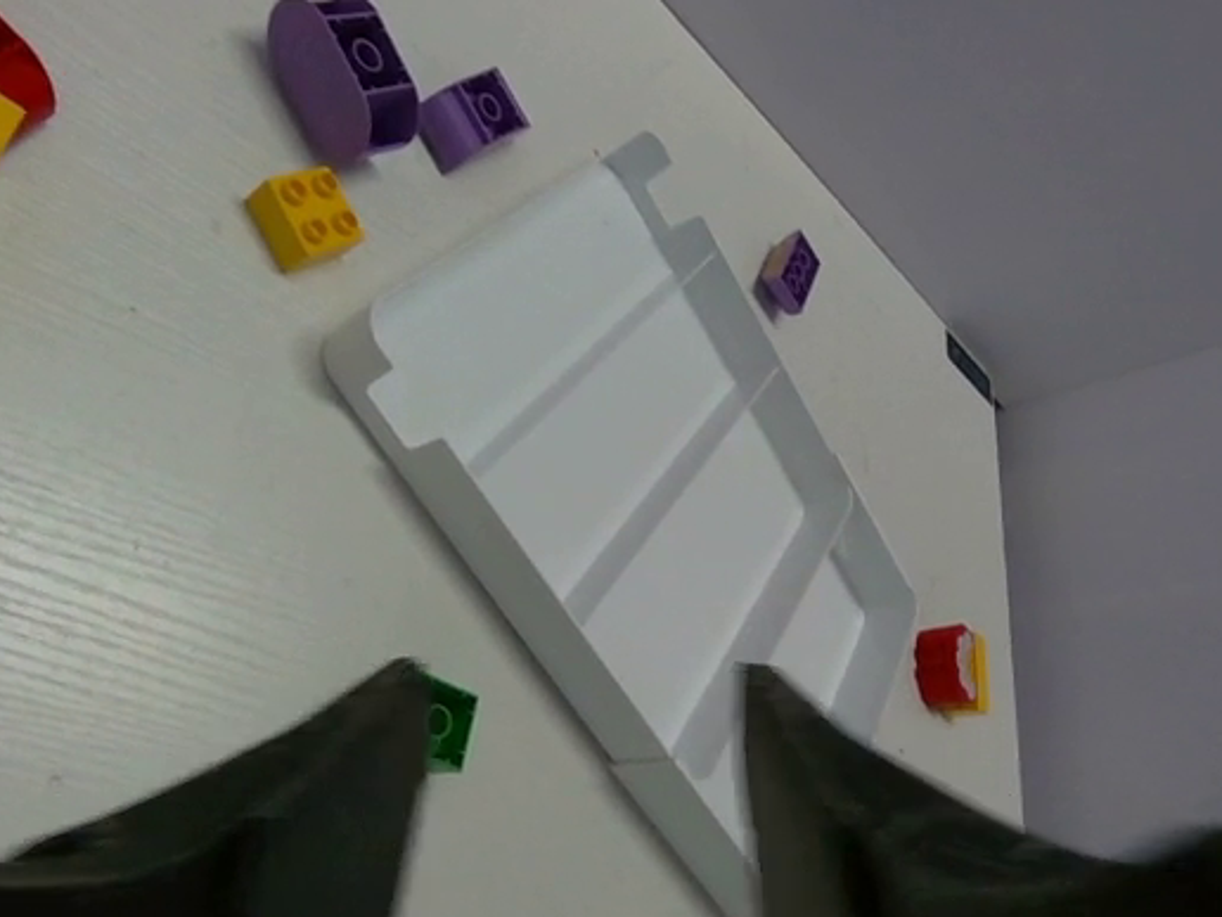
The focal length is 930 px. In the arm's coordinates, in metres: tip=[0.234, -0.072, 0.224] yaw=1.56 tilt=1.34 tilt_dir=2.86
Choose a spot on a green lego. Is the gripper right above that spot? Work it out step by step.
Green lego: pixel (453, 704)
Going straight down, the gripper lands at: (82, 779)
Error right in the image ≈ 0.123 m
Error up in the image ≈ 0.039 m
Image right, in the arm's axes = (cos(yaw), sin(yaw)) = (cos(1.56), sin(1.56)) = (0.011, 1.000)
Image up, in the arm's axes = (-sin(yaw), cos(yaw)) = (-1.000, 0.011)
Move = error right · image right + error up · image up = 0.123 · (0.011, 1.000) + 0.039 · (-1.000, 0.011) = (-0.038, 0.123) m
Target = tip + move = (0.234, -0.072) + (-0.038, 0.123) = (0.196, 0.051) m
Distance to move = √((-0.038)² + 0.123²) = 0.129 m
Lined up (within 0.02 m)? 0.129 ≥ 0.02, so no
